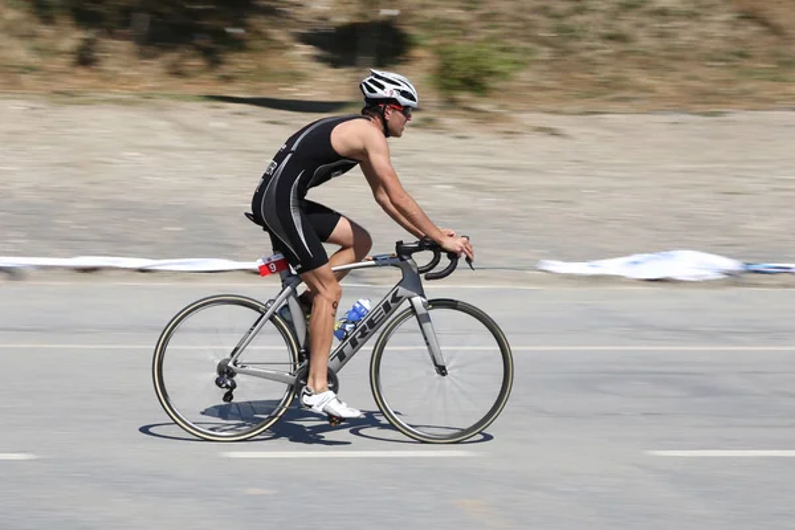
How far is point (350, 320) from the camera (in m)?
13.937
